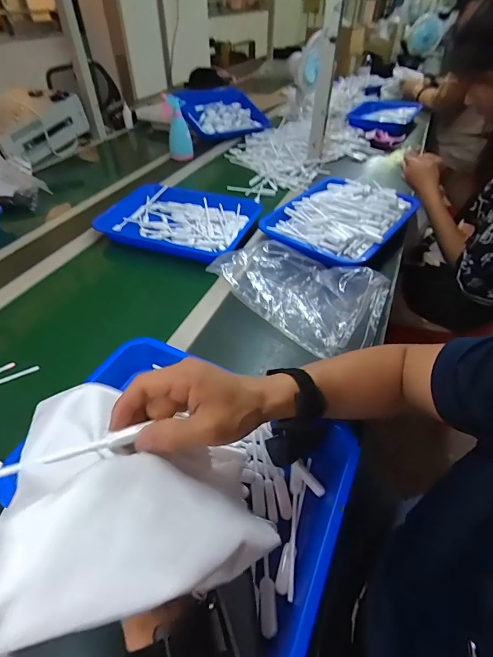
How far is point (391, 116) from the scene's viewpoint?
1611 millimetres

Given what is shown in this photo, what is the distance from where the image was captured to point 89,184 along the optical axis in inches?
49.70

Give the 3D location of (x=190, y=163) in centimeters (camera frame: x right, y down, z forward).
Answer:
(-20.5, -60.3, 119.2)

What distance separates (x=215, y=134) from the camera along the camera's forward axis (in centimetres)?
129.5

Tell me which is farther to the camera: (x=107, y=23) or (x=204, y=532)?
(x=107, y=23)

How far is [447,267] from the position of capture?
93.5cm

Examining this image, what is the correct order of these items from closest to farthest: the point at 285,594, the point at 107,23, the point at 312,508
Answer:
the point at 285,594 < the point at 312,508 < the point at 107,23

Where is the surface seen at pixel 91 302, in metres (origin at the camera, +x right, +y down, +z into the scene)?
(-0.369, -0.064, 0.777)

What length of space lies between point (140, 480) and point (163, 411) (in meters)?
0.06

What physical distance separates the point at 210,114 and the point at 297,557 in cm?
147.6

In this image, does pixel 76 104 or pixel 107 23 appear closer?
pixel 76 104

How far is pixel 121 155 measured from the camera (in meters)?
1.57

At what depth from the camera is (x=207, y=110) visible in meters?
1.32

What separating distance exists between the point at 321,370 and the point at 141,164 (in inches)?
63.75

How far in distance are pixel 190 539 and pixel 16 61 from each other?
2.23 metres

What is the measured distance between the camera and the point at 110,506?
21.5cm

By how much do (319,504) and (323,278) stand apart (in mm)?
428

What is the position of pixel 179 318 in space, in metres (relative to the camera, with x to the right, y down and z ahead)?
(-0.160, -0.025, 0.782)

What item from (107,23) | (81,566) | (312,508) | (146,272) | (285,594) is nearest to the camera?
(81,566)

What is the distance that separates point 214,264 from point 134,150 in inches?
48.52

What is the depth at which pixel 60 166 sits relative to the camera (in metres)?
1.18

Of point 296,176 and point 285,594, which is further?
point 296,176

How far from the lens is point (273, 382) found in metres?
0.35
